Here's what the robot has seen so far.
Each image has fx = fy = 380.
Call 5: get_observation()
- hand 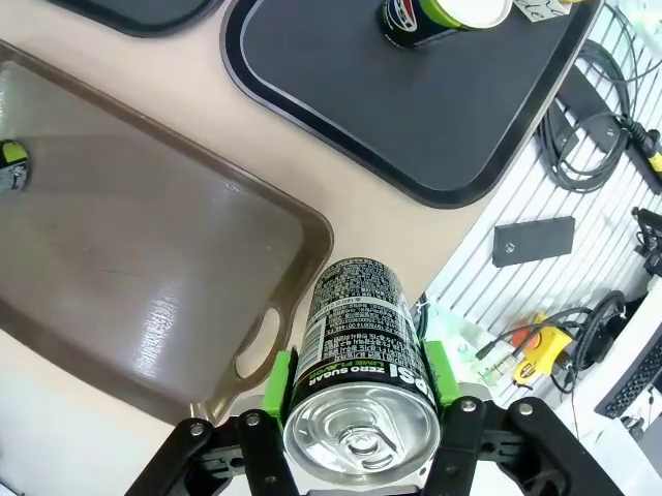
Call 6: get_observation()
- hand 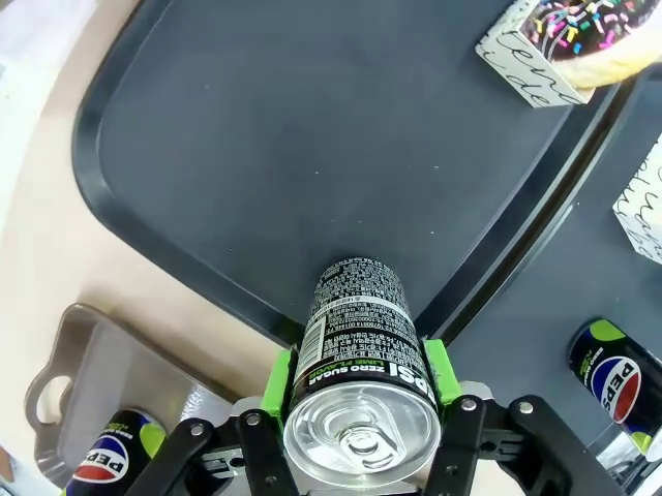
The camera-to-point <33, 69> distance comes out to 7.0 inches.
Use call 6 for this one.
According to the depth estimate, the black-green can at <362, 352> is 4.5 inches from the camera.
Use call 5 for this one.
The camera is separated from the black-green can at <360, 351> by 4.6 inches.
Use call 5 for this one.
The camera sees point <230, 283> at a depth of 12.9 inches.
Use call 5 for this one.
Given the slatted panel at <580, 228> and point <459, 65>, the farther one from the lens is the slatted panel at <580, 228>.
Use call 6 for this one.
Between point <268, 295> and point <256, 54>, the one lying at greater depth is point <268, 295>.
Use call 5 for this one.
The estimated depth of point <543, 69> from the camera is 11.1 inches.
